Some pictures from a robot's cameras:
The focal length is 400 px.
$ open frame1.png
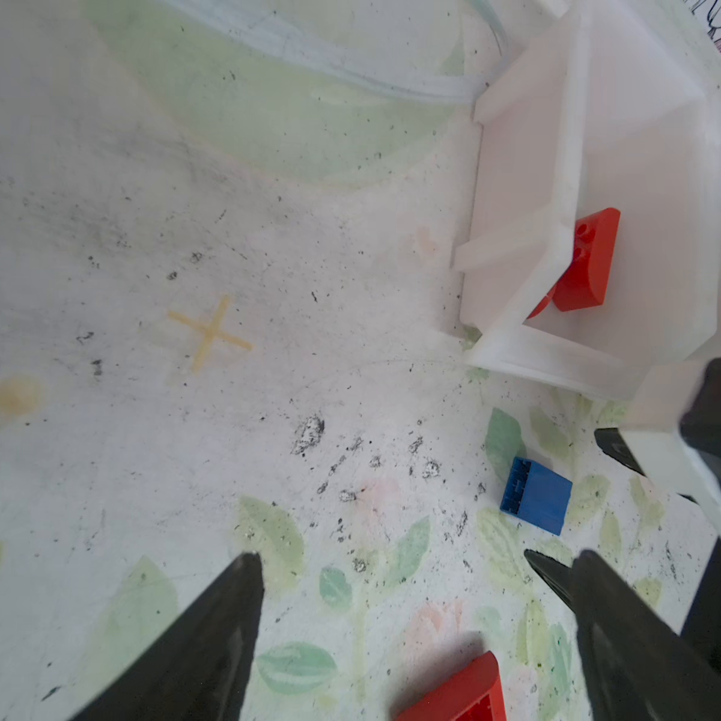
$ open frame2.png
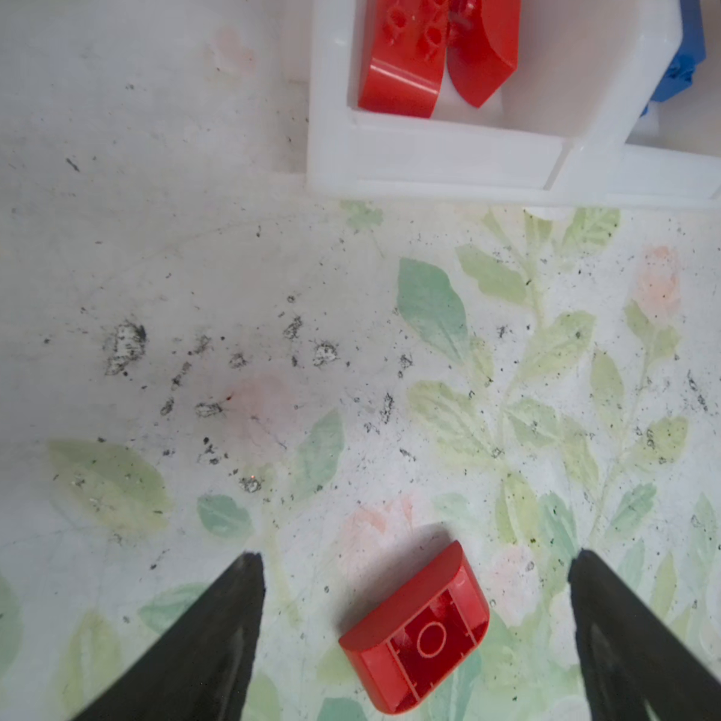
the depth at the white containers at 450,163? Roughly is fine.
15 cm, roughly.

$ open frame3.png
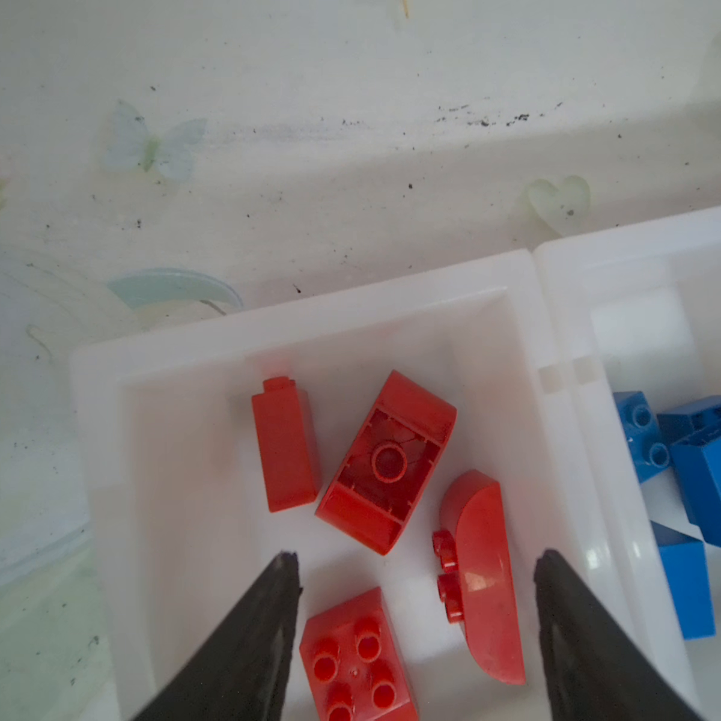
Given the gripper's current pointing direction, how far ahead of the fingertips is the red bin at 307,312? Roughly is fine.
I'd say 4 cm.

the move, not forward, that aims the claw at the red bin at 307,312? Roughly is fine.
Move the gripper 3 cm to the left and 5 cm up.

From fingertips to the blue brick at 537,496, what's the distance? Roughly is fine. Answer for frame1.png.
Estimated at 16 cm.

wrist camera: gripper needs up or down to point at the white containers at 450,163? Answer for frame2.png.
Head up to aim at the white containers at 450,163.

